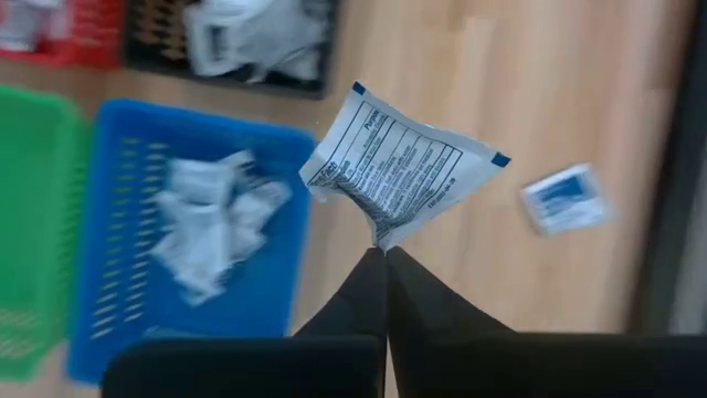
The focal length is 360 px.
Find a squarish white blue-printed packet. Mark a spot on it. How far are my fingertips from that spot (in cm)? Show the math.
Where the fingertips would meet: pixel (387, 261), depth ~ 10.9 cm
Squarish white blue-printed packet: pixel (396, 164), depth ~ 10.3 cm
Ahead = object depth - fingertip depth = 10.3 - 10.9 = -0.6 cm
Right of the fingertips ~ 0.2 cm
Down from the fingertips ~ -2.9 cm
Total distance = sqrt(ahead**2 + right**2 + down**2) = sqrt((-0.6)**2 + 0.2**2 + (-2.9)**2) = 3.0 cm
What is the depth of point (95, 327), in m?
0.198
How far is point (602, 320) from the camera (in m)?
0.266
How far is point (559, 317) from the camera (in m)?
0.264
